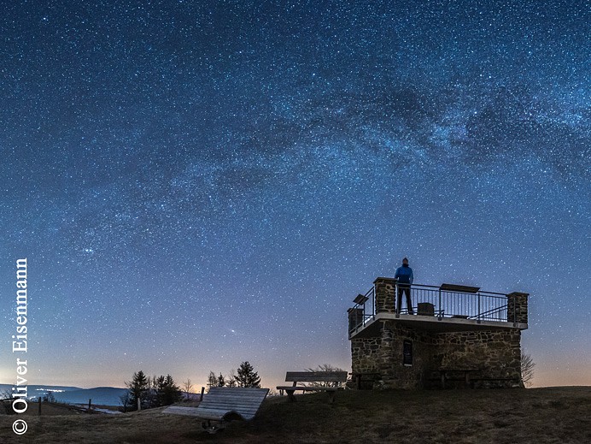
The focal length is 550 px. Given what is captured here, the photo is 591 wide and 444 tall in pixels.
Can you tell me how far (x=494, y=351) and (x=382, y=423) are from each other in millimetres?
8780

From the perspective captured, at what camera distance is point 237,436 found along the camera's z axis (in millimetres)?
13828

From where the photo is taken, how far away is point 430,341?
2261cm

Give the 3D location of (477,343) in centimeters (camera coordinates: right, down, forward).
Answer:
(732, 487, 2195)

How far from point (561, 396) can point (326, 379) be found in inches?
284

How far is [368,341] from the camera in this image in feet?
70.3

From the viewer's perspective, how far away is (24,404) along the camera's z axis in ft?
74.9

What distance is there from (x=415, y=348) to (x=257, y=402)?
8.67m

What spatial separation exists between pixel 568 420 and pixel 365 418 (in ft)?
17.1

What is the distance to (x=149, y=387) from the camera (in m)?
58.5

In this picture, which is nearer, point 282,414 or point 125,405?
point 282,414

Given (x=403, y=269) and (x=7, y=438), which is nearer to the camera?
(x=7, y=438)

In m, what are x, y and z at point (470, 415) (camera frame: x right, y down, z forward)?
(4.79, 5.30, 15.01)

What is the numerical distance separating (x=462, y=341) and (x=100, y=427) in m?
14.1

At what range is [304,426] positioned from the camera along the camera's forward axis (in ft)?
49.4

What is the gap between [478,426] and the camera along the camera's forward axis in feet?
45.2

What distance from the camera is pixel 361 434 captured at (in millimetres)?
14000

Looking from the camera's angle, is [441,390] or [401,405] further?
[441,390]

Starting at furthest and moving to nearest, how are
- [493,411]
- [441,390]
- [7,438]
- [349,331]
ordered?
[349,331] > [441,390] > [493,411] > [7,438]

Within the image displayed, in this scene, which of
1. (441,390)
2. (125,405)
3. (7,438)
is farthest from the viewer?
(125,405)

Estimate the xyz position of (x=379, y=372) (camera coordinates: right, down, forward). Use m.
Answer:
(3.10, 5.54, 20.17)

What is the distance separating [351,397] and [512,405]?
518cm

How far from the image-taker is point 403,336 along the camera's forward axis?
68.3ft
